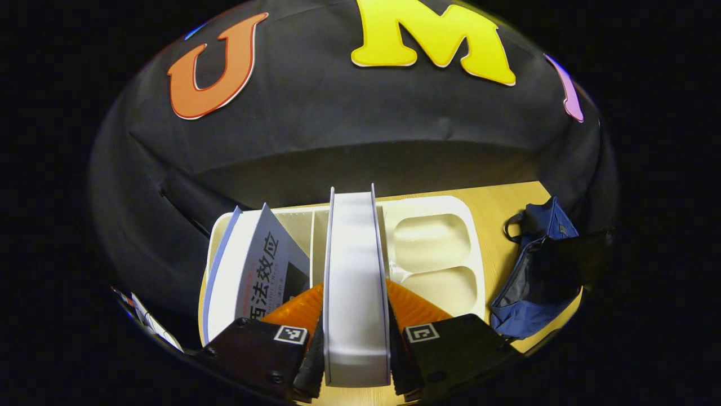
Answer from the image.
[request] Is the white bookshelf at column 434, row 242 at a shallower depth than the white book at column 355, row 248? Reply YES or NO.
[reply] NO
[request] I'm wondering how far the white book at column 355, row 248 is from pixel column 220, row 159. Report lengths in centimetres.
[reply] 40.9
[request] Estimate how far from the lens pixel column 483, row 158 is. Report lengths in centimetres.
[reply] 33.4
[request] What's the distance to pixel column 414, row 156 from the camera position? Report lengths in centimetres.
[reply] 34.3
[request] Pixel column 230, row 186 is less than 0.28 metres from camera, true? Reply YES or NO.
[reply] NO
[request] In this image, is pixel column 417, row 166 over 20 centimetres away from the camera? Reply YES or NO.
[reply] YES
